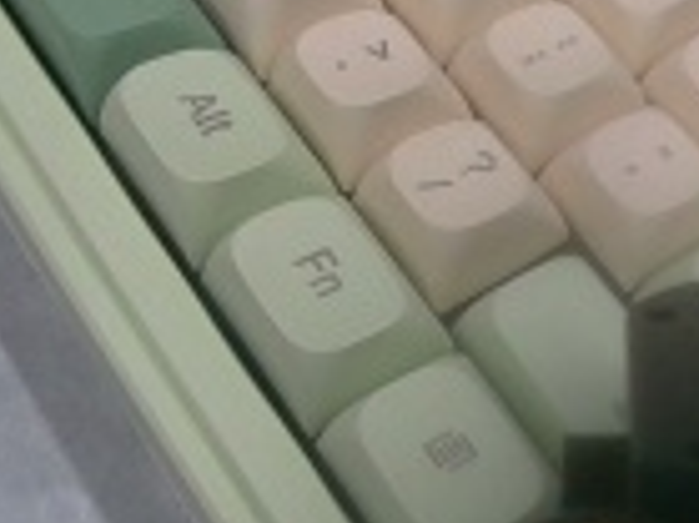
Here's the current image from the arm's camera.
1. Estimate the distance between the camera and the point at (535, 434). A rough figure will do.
About 107 millimeters from the camera.
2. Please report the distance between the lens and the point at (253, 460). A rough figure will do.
Depth: 113 millimeters.
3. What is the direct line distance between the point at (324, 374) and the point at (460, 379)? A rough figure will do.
Estimated: 13 millimeters.
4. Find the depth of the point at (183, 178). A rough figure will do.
Around 122 millimeters.
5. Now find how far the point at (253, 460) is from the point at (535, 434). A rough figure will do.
Just about 28 millimeters.
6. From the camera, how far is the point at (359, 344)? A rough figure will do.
That's 111 millimeters.
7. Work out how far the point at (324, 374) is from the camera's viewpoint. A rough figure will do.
Approximately 111 millimeters.
